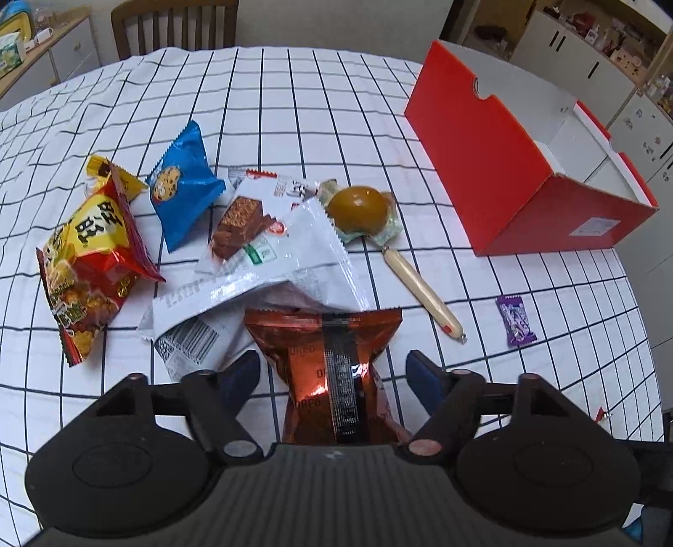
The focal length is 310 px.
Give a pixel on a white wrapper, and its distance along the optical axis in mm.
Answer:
[274, 248], 161 mm

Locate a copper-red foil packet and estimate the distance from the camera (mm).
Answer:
[332, 361], 139 mm

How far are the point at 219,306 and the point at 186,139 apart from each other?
0.451 ft

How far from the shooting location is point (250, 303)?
0.17 meters

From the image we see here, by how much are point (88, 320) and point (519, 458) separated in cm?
21.0

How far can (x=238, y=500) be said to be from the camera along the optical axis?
0.144ft

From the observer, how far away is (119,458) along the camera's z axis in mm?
47

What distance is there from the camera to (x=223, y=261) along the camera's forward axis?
0.620 ft

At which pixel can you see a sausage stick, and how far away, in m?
(422, 292), 0.218 m

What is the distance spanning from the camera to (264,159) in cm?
26.2

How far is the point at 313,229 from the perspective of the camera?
179 mm

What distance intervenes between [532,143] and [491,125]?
0.05 metres

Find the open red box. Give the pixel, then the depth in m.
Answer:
(496,168), 0.210 m

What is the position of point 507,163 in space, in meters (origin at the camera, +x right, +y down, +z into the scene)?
(0.130, -0.088, 0.198)

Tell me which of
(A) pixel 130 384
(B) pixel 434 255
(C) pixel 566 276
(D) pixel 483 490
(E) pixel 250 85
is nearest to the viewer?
(D) pixel 483 490

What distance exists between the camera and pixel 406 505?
0.04 m

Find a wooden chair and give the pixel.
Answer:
(172, 23)

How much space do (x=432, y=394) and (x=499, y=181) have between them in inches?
7.14

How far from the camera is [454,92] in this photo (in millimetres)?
239

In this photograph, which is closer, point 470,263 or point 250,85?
point 470,263

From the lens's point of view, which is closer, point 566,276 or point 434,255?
point 434,255

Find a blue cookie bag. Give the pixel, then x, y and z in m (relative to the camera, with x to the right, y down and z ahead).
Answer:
(182,189), at (-0.098, -0.060, 0.182)

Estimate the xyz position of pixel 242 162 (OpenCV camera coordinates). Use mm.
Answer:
(-80, -104, 256)
